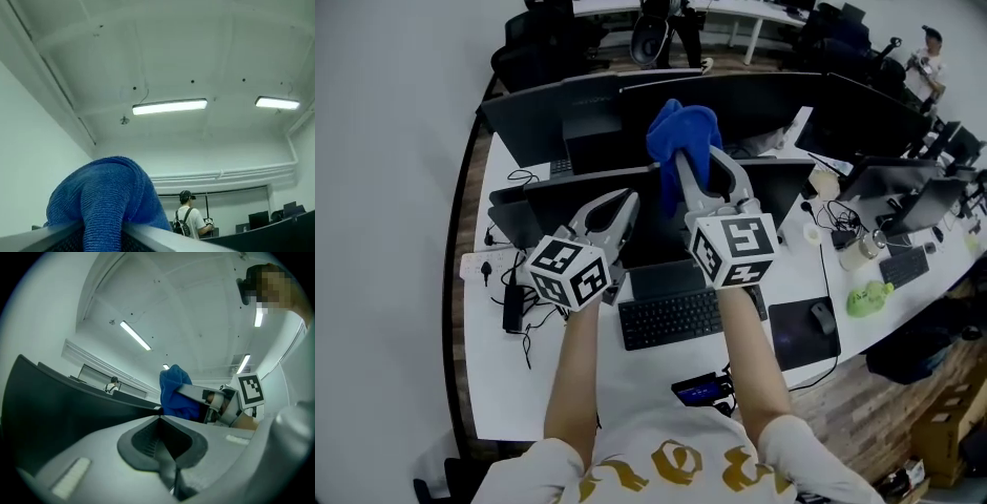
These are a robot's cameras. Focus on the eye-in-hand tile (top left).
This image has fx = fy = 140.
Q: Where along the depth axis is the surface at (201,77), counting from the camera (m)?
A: roughly 2.696 metres
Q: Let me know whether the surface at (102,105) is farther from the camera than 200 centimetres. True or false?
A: true
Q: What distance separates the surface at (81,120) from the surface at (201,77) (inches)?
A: roughly 105.5 inches
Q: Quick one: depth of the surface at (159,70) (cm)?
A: roughly 249.9 centimetres
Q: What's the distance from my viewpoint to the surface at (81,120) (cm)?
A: roughly 291.0 centimetres
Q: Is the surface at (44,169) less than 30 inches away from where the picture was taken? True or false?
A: false
